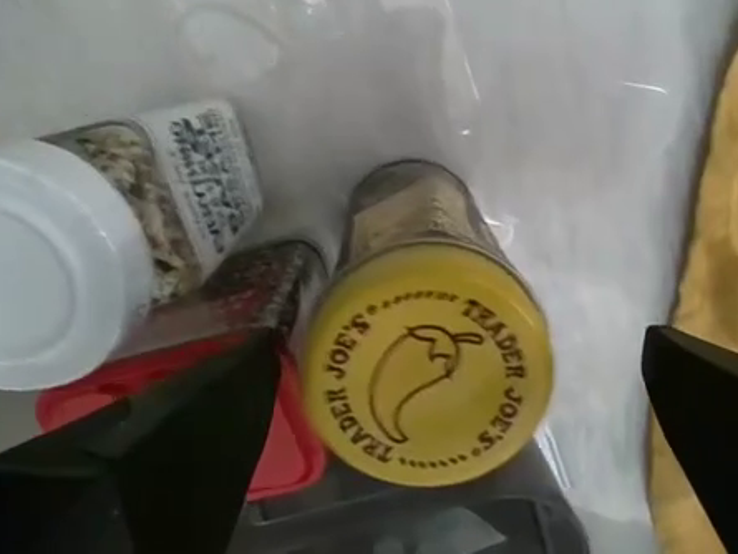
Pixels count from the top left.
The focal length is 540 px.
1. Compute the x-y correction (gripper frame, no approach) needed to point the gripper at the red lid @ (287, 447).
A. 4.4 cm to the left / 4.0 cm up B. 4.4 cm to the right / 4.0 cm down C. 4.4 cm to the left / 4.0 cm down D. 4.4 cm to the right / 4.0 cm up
C
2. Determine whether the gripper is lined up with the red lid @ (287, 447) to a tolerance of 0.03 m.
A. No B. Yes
A
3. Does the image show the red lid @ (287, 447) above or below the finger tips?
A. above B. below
B
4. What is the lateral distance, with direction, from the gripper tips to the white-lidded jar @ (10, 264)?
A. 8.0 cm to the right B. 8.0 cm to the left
B
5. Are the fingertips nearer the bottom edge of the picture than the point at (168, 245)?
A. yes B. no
A
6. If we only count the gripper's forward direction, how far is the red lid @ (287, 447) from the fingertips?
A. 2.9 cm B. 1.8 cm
B
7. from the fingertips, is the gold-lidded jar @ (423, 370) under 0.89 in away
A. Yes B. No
A
